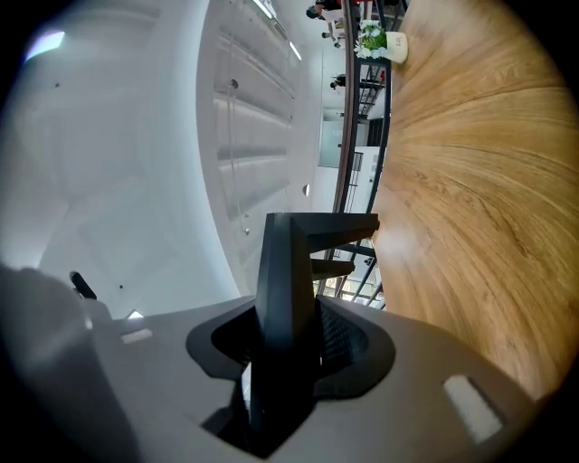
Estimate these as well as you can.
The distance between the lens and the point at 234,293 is 2.22 metres.
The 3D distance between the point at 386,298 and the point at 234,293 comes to 2.46 metres.
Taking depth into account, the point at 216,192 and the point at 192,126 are 0.69 metres apart.
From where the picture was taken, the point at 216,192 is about 1.30 metres away.
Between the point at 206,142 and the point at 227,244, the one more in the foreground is the point at 206,142.
